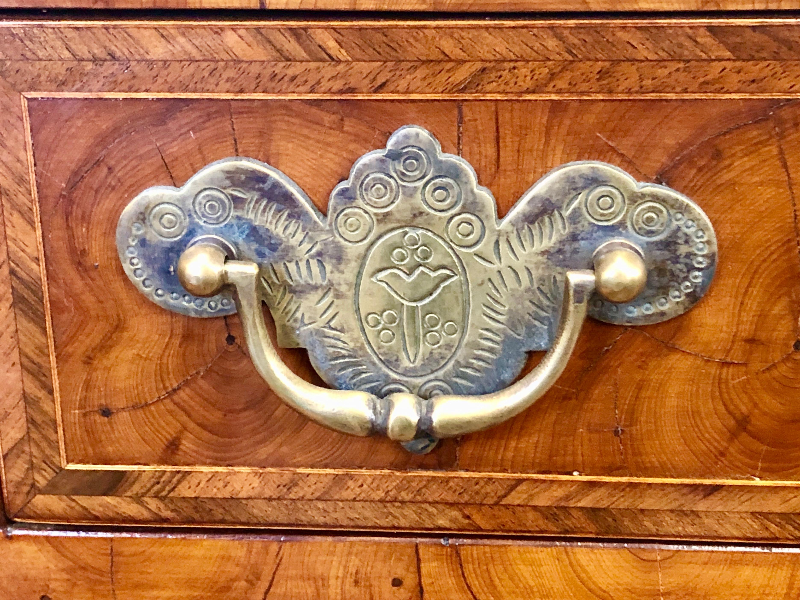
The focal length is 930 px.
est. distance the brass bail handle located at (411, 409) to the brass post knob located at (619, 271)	4.3 cm
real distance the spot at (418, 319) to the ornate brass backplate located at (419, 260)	1.1 cm
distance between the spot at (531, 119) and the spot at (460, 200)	1.8 cm
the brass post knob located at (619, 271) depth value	15.6 cm
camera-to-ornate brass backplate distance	16.6 cm
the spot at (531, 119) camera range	16.0 cm
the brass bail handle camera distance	16.3 cm
